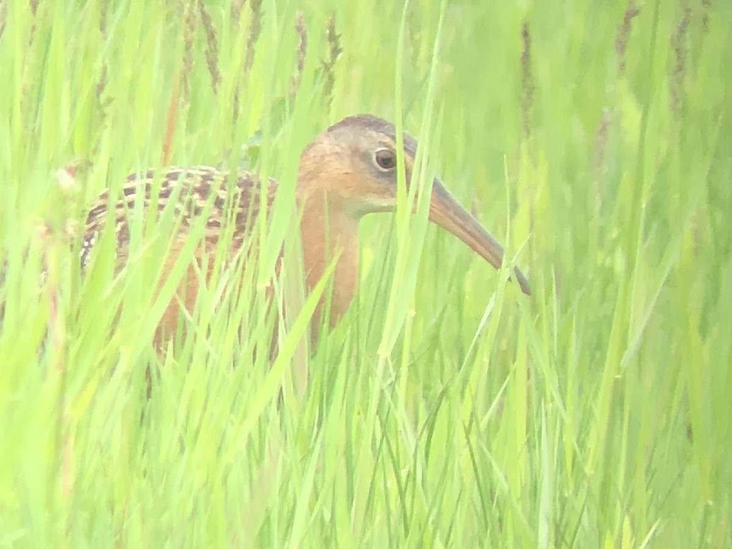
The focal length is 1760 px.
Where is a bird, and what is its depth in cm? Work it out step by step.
Pixel: (322, 205)
Edges: (84, 227), (454, 198)
Size in the image = √((454 - 84)² + (227 - 198)²) = 371 px
True size ≈ 13.7 cm
Distance from the camera = focal length · true size / size in the image = 1760 · 13.7 / 371 = 65.0 cm
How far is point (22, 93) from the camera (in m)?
0.62
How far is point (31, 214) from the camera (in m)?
0.57
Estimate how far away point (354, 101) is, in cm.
66.9
